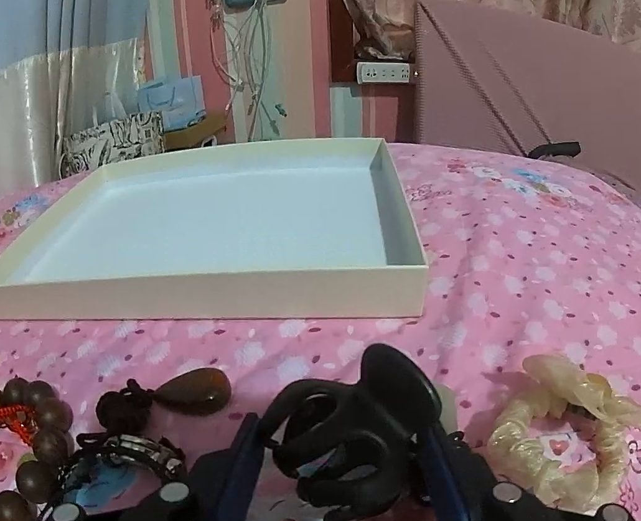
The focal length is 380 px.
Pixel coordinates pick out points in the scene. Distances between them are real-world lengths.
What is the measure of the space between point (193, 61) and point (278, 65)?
0.855 ft

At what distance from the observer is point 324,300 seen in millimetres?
199

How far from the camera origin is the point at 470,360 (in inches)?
6.84

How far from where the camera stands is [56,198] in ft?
1.388

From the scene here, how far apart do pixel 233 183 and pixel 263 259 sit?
15.6cm

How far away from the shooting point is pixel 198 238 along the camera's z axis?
293 mm

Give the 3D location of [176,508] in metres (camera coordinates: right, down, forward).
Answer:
(-0.031, 0.050, 0.063)

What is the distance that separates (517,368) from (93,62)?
1.115m

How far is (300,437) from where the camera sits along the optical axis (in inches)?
4.07

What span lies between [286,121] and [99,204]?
0.798 meters

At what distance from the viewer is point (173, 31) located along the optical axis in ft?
3.129

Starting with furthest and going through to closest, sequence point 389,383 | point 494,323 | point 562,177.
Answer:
1. point 562,177
2. point 494,323
3. point 389,383

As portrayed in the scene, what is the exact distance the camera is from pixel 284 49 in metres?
0.982

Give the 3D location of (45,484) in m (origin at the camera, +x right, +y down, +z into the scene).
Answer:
(-0.118, 0.087, 0.109)

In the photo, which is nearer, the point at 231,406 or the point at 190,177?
the point at 231,406

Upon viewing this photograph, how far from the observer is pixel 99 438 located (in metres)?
0.125

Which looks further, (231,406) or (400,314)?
(400,314)

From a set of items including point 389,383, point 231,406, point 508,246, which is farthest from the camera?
point 508,246

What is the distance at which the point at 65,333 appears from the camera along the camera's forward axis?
21.0cm

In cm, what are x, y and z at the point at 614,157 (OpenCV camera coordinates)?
(88.1, -35.7, 89.2)

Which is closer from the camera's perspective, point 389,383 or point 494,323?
point 389,383

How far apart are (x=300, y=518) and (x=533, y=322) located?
16.1 cm

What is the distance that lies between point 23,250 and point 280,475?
0.316 m
